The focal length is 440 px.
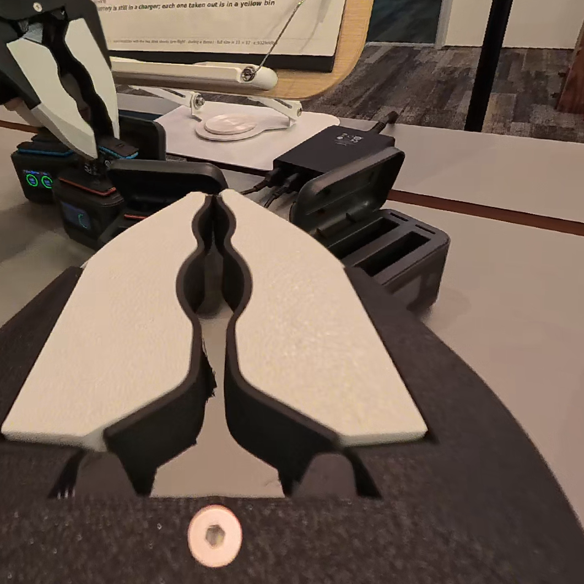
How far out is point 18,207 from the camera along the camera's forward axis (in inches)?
14.76

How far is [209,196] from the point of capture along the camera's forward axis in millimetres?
117

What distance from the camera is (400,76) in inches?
114.14

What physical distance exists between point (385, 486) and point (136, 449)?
36mm

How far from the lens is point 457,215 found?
37.0 centimetres

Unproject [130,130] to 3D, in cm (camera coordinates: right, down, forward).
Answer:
(-12.5, -12.5, 31.1)

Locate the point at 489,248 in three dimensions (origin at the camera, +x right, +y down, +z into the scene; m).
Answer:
(0.132, -0.034, 0.337)

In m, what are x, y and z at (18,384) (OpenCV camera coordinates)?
(-0.044, 0.015, 0.067)

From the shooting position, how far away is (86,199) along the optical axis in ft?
0.961

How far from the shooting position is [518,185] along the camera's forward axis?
40.6 cm

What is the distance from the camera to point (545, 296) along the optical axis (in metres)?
0.301

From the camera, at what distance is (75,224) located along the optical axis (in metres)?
0.318

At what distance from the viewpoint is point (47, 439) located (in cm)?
6.2
